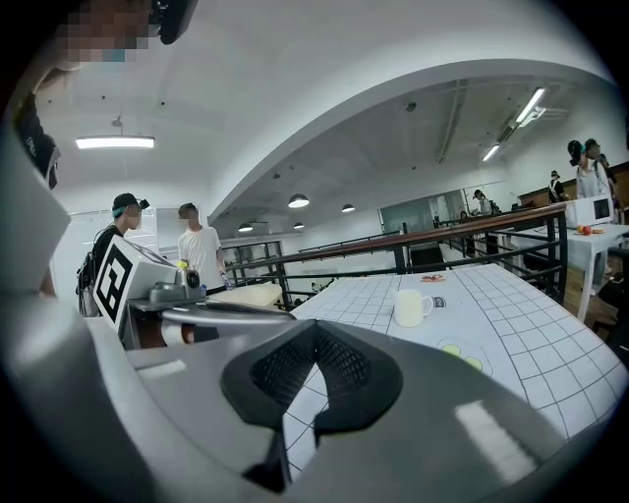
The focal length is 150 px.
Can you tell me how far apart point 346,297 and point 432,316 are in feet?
1.300

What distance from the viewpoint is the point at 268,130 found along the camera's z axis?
1.364 m

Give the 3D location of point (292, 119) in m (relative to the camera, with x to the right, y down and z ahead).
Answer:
(-0.231, -1.249, 1.158)

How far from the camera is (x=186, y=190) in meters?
2.243

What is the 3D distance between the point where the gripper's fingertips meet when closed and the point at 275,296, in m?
0.942

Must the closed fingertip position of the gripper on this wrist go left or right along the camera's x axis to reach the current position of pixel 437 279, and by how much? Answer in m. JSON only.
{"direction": "right", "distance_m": 0.597}

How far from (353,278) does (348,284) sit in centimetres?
11.5

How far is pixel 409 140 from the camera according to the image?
8.577 feet

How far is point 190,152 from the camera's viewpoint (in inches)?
74.79

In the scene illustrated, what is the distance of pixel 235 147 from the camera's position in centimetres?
183.0

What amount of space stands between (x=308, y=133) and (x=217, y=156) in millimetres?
2121

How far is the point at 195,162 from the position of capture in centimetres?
219.5

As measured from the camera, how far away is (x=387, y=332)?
365 millimetres

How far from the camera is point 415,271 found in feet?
2.827

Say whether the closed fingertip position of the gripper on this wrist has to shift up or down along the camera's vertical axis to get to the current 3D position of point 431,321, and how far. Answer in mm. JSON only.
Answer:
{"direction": "down", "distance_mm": 159}

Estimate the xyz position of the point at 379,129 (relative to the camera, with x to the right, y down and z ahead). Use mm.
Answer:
(1229, -2316, 2290)

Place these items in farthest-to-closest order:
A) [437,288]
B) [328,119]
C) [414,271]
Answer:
[328,119] > [414,271] > [437,288]

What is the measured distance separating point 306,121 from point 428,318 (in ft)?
5.143

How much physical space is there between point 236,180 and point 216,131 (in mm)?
998

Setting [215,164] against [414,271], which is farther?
[215,164]

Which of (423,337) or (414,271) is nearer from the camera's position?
(423,337)

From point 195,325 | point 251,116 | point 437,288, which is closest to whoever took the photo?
point 195,325

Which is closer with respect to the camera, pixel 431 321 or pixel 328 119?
pixel 431 321

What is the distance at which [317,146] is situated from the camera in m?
2.682

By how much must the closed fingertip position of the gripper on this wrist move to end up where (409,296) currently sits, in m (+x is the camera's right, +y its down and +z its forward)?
(0.273, 0.084, 0.268)

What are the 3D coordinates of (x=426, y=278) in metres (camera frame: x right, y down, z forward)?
(0.563, 0.154, 0.655)

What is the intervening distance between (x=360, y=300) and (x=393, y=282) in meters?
0.246
